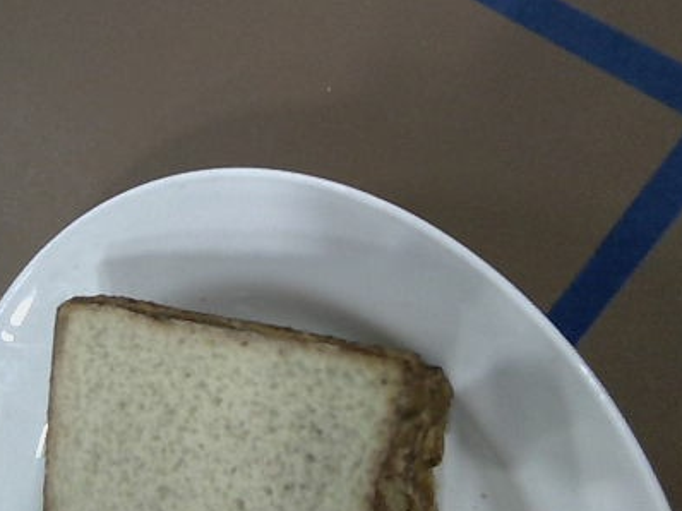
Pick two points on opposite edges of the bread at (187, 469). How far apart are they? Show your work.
True size ≈ 10.5 cm
Edges: (47, 461), (430, 483)
Size in pixels = √((430 − 47)² + (483 − 461)²) = 384 px
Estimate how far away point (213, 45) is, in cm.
25.5
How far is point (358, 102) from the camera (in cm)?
22.9
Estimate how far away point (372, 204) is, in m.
0.188
